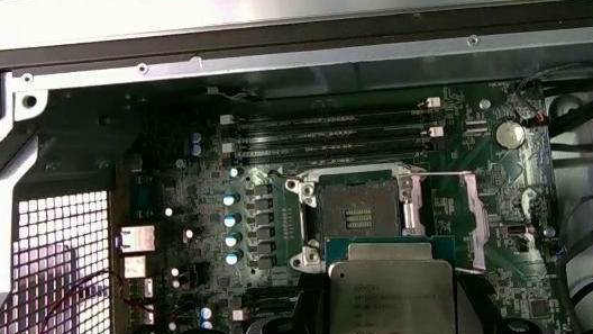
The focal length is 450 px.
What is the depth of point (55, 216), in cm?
24.4
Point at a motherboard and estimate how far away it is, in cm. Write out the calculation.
Location: (249, 181)
Edge pixels: (130, 213), (555, 210)
Size in the image = √((555 - 130)² + (213 - 210)²) = 425 px
Physical size ≈ 30.3 cm
Distance = focal length · physical size / size in the image = 450 · 30.3 / 425 = 32.1 cm
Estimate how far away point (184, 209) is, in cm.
32.5
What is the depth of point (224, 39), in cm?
18.4
